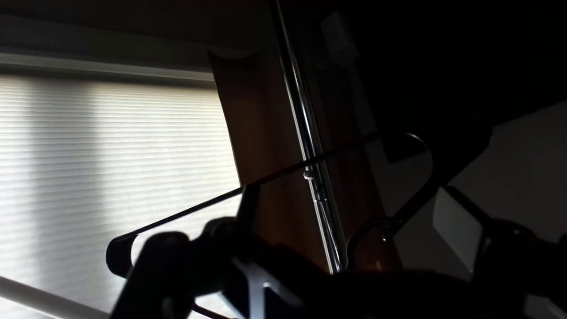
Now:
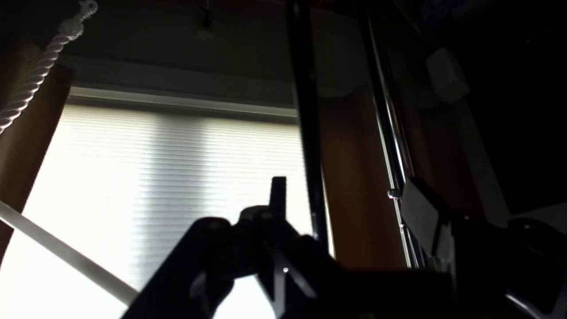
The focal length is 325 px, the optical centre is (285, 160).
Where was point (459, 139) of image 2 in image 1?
[350, 99]
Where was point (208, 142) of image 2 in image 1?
[99, 111]
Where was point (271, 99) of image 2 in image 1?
[168, 59]
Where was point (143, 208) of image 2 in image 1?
[27, 191]
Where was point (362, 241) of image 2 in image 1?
[270, 200]
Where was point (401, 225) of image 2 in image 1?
[312, 203]
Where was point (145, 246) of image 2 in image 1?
[37, 233]
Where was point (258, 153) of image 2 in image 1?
[159, 121]
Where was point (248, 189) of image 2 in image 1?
[152, 159]
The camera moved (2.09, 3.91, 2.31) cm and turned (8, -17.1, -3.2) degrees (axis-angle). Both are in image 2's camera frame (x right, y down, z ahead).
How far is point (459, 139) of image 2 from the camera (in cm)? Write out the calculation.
In image 1: (350, 99)
Lens distortion: small
With the camera's turn undone = (350, 99) rotated by (-8, 17.1, 3.2) degrees = (461, 148)
Disparity in y = 148 - 139 = 9 px, too small to triangulate
Depth: about 134.4 cm
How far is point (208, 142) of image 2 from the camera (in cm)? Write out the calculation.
In image 1: (99, 111)
Lens distortion: small
With the camera's turn undone = (99, 111) rotated by (-8, 17.1, 3.2) degrees = (215, 153)
Disparity in y = 153 - 142 = 11 px
Pixels from centre = 153 - 160 = -7 px
Depth = (focal length * move down - pixels from centre * move ahead) / disparity = (325 * 3.91 - (-7) * 2.31) / 11 = (1270.75 - (-16.17)) / 11 = 1286.92 / 11 = 117.0 cm
